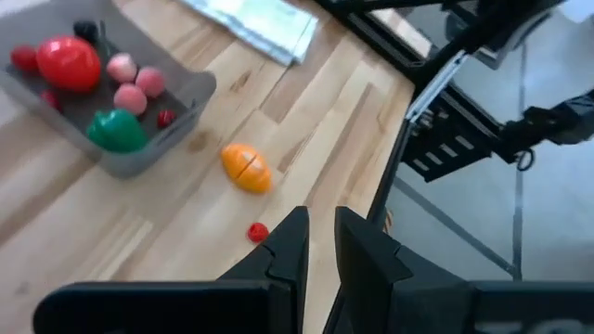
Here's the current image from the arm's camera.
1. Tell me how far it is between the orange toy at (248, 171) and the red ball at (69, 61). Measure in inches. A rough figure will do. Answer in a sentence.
The actual distance between the orange toy at (248, 171) and the red ball at (69, 61) is close to 8 in.
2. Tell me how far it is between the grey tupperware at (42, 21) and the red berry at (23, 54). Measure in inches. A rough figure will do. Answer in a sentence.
The actual distance between the grey tupperware at (42, 21) and the red berry at (23, 54) is close to 2 in.
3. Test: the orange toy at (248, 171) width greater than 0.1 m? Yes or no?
No
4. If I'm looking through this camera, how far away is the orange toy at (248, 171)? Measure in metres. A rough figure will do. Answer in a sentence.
Seen from the camera, the orange toy at (248, 171) lies at a depth of 0.36 m.
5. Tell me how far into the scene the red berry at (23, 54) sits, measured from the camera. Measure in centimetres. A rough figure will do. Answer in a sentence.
In camera coordinates, the red berry at (23, 54) has a depth of 31 cm.
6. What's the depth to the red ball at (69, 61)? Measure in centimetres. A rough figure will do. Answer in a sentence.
The z-distance from the camera to the red ball at (69, 61) is 30 cm.
